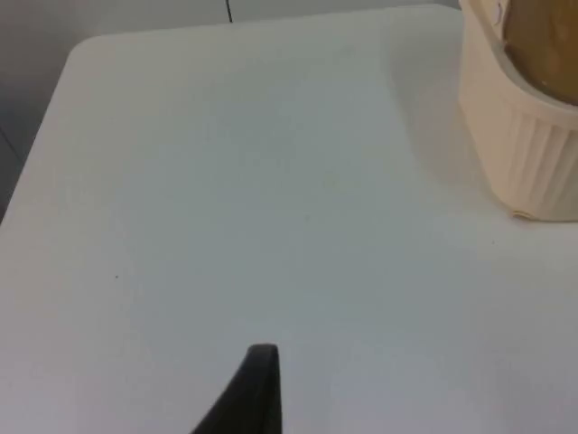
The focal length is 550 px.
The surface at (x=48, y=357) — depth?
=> 42.6cm
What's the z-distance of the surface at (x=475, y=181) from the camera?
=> 51.4cm
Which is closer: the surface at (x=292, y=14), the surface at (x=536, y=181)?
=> The surface at (x=536, y=181)
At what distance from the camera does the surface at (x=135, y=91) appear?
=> 65.5cm
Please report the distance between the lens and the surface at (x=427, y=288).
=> 44.0cm
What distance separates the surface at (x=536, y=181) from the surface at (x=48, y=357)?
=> 40.5cm
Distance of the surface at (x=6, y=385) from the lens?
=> 41.3cm
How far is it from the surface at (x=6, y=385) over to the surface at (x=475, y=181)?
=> 42.4cm
